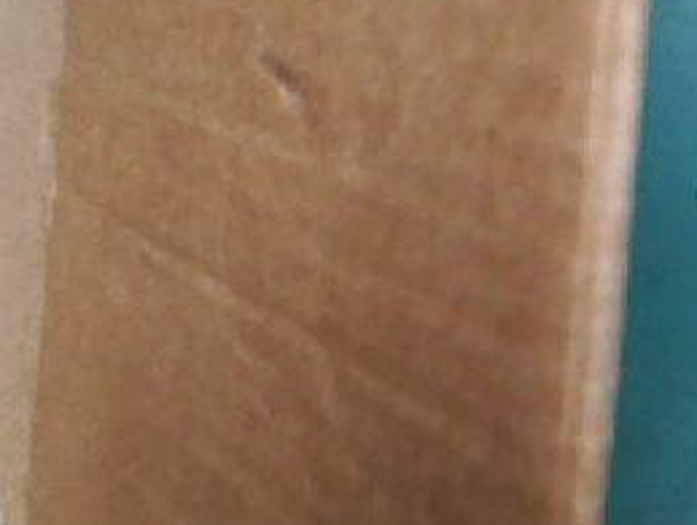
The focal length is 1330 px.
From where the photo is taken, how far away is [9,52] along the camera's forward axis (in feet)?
0.714

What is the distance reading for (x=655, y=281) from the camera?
0.201 metres

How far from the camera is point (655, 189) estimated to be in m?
0.199

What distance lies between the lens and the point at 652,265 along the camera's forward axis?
201mm

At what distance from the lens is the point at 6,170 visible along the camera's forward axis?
222 millimetres

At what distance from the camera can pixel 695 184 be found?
197mm

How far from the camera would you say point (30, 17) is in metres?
0.216

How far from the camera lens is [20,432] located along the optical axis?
22.9 cm
